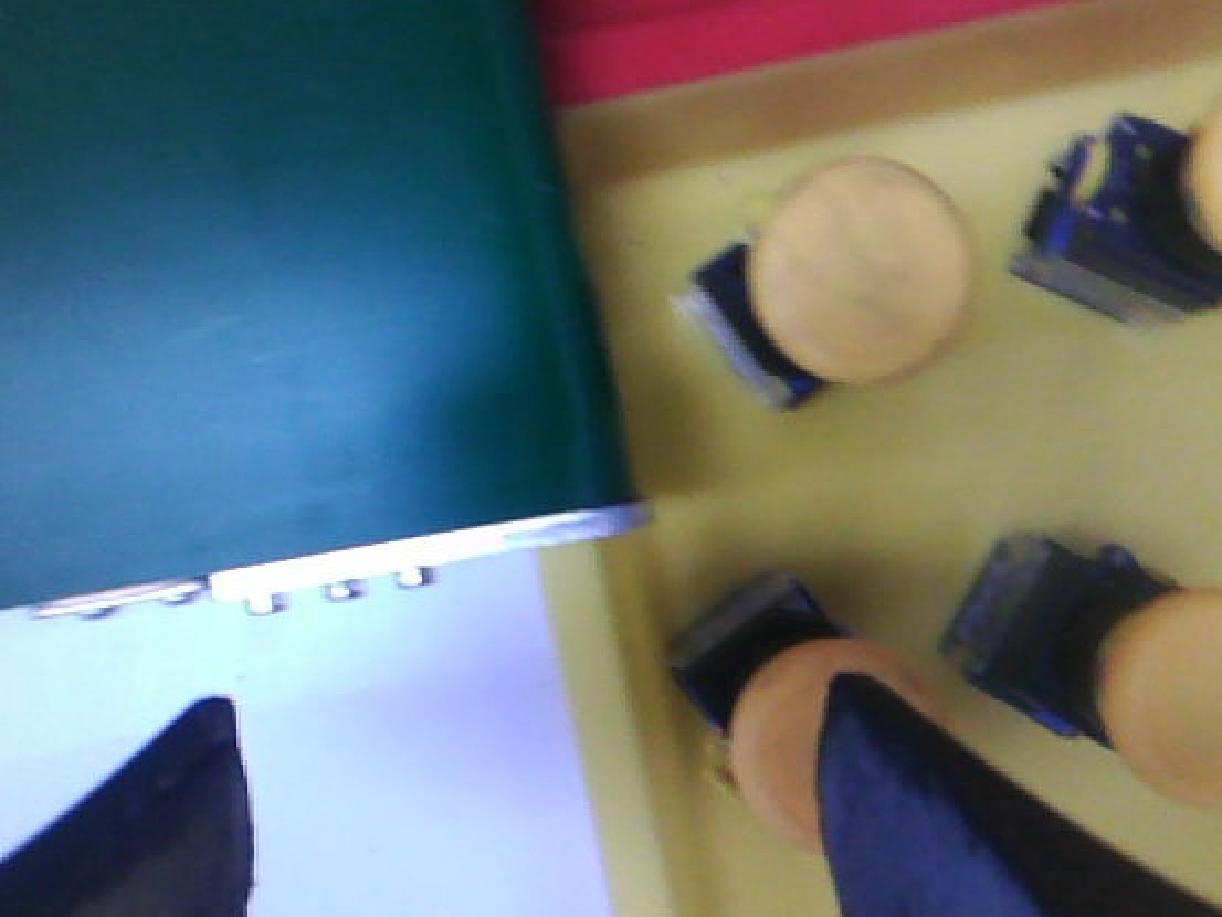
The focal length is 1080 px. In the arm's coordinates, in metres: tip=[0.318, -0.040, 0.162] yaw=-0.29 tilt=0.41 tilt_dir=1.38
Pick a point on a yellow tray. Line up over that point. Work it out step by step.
Yellow tray: pixel (1064, 420)
Going straight down, the gripper lands at: (564, 642)
Gap right in the picture ≈ 0.125 m
Gap up in the picture ≈ 0.049 m
Picture right, in the arm's axes = (cos(yaw), sin(yaw)) = (cos(-0.29), sin(-0.29)) = (0.958, -0.286)
Picture up, in the arm's axes = (-sin(yaw), cos(yaw)) = (0.286, 0.958)
Move = gap right × picture right + gap up × picture up = 0.125 × (0.958, -0.286) + 0.049 × (0.286, 0.958) = (0.134, 0.011) m
New position = tip + move = (0.318, -0.040) + (0.134, 0.011) = (0.452, -0.029) m
Distance to move = √(0.134² + 0.011²) = 0.134 m
Lined up before the move (within 0.02 m)? 0.134 ≥ 0.02, so no
